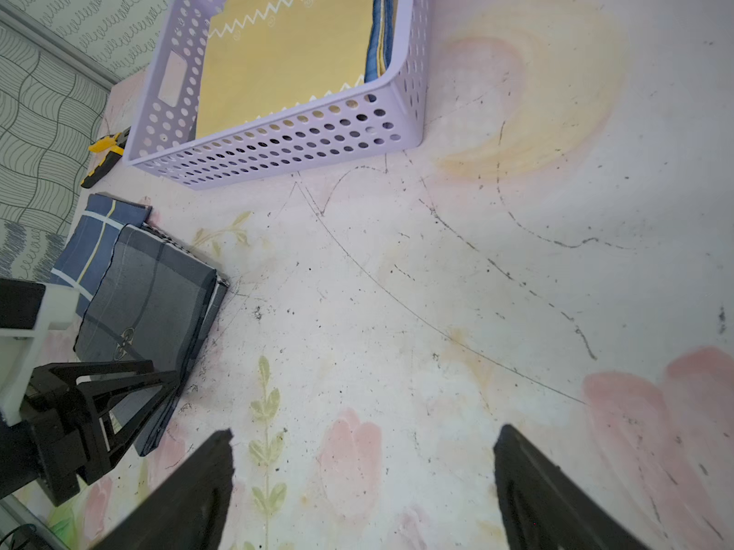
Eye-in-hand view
the spot at <116, 171> z-depth: 0.546 m.
the spot at <192, 458> z-depth: 0.077 m.
the spot at <580, 216> z-depth: 0.201 m.
